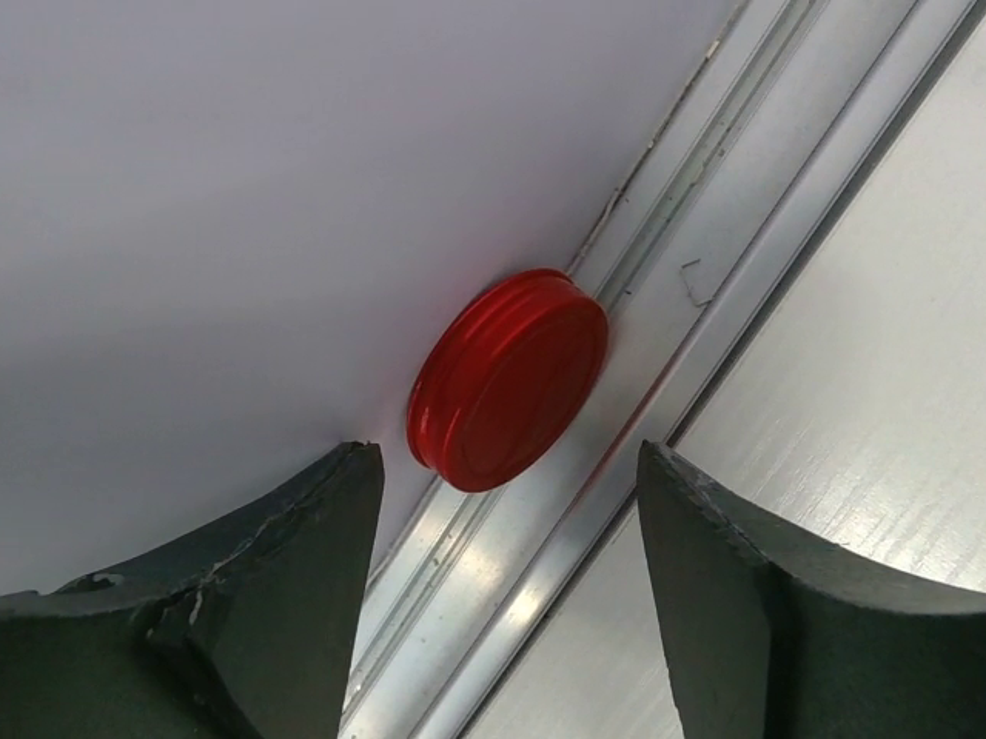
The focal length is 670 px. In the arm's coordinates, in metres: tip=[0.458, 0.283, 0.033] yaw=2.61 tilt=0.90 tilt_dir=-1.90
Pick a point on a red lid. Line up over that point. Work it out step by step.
Red lid: pixel (515, 362)
Spot straight below the gripper: (524, 449)
Offset right in the picture ≈ 0.000 m
Offset up in the picture ≈ 0.021 m
Picture right, in the arm's axes = (cos(yaw), sin(yaw)) = (cos(2.61), sin(2.61)) = (-0.862, 0.507)
Picture up, in the arm's axes = (-sin(yaw), cos(yaw)) = (-0.507, -0.862)
Move = offset right × picture right + offset up × picture up = 0.000 × (-0.862, 0.507) + 0.021 × (-0.507, -0.862) = (-0.011, -0.018) m
New position = tip + move = (0.458, 0.283) + (-0.011, -0.018) = (0.447, 0.265) m
Length of the move = √((-0.011)² + (-0.018)²) = 0.021 m
Lined up before the move (within 0.02 m)? 0.021 ≥ 0.02, so no
